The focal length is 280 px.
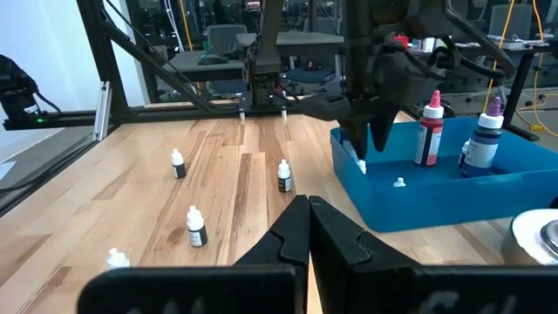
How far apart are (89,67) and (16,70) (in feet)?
7.327

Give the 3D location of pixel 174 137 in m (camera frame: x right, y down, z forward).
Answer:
(-0.234, -0.048, 0.632)

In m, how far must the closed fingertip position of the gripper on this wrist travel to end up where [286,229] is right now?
0.035

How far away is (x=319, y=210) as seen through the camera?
8.9cm

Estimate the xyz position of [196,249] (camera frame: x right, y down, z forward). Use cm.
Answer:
(-9.4, 10.3, 31.9)

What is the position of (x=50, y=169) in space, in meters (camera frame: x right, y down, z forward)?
(-0.410, 0.019, 0.500)

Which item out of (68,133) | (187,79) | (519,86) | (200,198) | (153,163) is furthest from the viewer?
(519,86)

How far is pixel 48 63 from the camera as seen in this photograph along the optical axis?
86.04 inches

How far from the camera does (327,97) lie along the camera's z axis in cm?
32.2

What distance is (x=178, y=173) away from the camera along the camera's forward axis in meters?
0.462

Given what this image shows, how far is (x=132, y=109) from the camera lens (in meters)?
0.738

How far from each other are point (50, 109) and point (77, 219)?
0.508 meters

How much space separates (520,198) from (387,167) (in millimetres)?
180

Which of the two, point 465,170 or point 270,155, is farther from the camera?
point 270,155

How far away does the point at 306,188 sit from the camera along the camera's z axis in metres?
0.424

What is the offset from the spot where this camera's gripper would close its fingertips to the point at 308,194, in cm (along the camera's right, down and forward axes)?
(3.0, 3.3, 30.2)

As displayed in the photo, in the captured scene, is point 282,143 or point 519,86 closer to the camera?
point 282,143

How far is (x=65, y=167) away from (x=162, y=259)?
0.344m

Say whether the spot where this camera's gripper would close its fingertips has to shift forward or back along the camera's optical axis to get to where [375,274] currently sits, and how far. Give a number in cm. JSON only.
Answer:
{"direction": "back", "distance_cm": 6.1}

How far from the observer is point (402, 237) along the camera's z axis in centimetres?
32.3

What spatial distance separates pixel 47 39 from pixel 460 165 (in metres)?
2.855

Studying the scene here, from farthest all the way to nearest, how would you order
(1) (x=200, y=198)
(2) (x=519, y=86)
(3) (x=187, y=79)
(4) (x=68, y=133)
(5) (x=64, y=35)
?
1. (2) (x=519, y=86)
2. (5) (x=64, y=35)
3. (3) (x=187, y=79)
4. (4) (x=68, y=133)
5. (1) (x=200, y=198)

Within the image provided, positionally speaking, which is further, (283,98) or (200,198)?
(283,98)

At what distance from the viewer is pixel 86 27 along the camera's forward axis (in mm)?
612

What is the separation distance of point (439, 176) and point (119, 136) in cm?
65.7

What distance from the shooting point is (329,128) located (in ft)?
2.104

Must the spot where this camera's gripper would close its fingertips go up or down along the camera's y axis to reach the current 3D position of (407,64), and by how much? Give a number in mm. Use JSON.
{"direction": "up", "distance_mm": 118}
